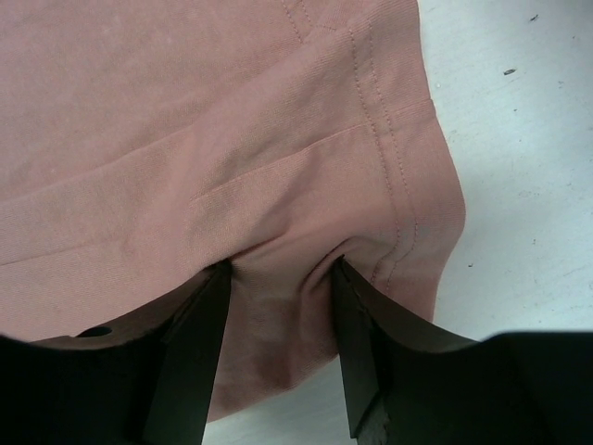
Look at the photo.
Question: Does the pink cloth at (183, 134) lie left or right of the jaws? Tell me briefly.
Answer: That's left.

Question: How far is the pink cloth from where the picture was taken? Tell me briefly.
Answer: Close to 147 mm.

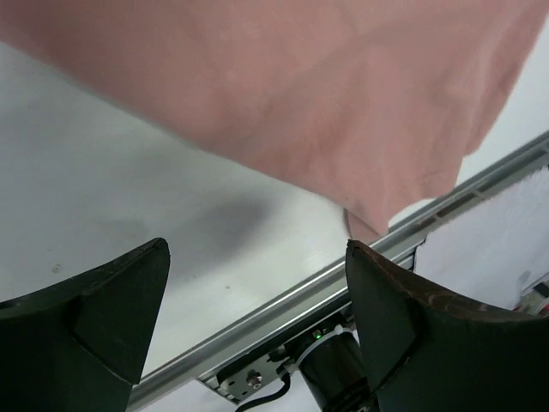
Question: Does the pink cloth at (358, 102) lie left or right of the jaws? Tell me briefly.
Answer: That's right.

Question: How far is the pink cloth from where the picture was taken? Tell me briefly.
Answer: Close to 173 mm.

